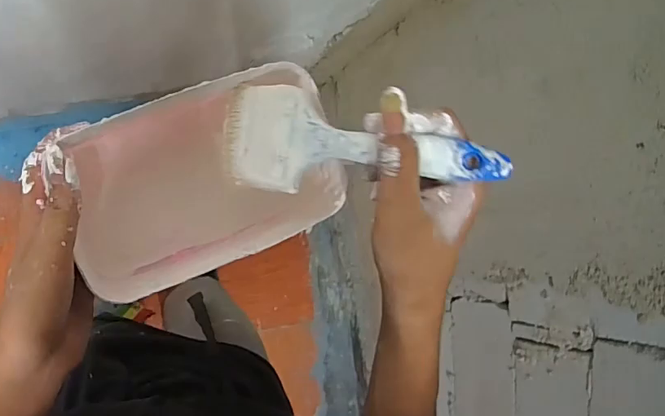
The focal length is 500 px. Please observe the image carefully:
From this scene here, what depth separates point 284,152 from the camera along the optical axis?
303 millimetres

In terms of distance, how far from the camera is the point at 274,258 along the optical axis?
4.465 ft

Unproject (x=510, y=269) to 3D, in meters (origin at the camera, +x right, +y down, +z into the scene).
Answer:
(0.336, 0.108, 0.884)

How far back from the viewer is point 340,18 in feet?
3.134

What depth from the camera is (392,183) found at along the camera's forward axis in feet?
0.892

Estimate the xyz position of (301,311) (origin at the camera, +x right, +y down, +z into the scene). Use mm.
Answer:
(-84, 294, 1427)

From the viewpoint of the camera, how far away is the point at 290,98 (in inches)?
12.09

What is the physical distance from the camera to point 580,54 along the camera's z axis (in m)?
0.644

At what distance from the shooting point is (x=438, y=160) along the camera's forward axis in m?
0.280

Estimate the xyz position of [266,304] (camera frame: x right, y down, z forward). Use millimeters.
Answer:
(-176, 262, 1355)

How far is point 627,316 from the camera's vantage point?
2.091 feet

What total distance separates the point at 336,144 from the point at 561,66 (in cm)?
55.5

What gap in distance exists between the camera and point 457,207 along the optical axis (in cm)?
28.5
